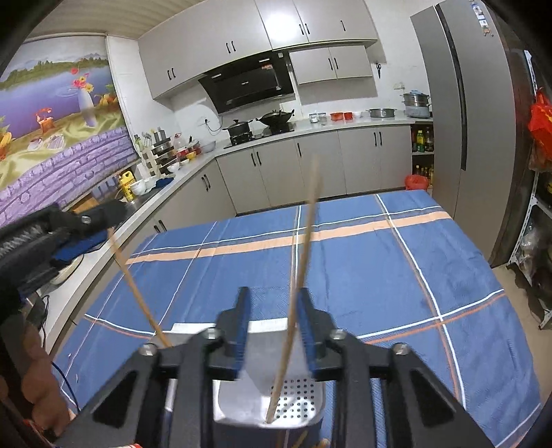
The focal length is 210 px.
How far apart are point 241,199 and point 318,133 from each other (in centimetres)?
103.3

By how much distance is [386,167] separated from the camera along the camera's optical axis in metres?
1.799

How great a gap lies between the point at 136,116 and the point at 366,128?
85.93 inches

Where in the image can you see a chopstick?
(297, 289)

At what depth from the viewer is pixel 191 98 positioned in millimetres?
2010

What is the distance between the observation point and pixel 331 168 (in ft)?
6.217

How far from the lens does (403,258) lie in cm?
27.6

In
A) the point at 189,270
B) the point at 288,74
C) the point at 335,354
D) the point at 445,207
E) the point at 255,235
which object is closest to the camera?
the point at 335,354

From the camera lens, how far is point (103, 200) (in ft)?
3.843

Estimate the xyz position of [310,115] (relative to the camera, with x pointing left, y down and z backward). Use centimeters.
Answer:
(-42.1, -137.2, -205.3)

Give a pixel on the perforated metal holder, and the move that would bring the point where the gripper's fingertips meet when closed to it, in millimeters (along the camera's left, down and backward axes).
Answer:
[293, 400], offset (-19, 119, -31)

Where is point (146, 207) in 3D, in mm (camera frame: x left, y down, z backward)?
(701, -170, -1023)

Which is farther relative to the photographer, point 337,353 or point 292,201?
point 292,201

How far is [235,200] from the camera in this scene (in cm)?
220.4

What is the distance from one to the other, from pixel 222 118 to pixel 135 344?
2503 millimetres

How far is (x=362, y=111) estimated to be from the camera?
1942mm

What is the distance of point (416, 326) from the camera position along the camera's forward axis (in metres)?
0.189

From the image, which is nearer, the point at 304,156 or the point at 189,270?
the point at 189,270

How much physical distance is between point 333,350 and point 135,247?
107.3 centimetres
